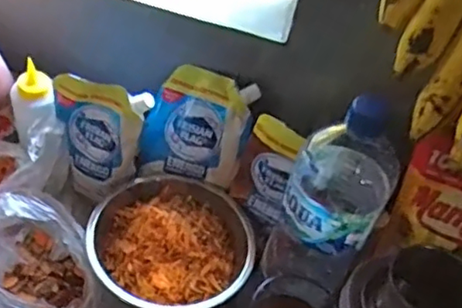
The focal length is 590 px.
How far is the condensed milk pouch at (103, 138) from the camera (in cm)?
72.4
